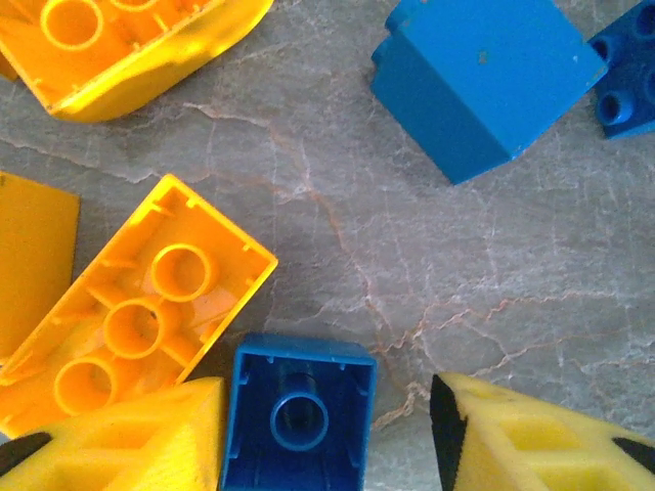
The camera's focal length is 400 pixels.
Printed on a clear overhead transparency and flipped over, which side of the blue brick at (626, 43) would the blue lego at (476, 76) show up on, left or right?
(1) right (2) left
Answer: (1)
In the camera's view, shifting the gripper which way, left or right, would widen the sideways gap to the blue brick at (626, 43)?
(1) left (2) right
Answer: (1)
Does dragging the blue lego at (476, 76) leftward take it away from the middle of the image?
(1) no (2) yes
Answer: (1)
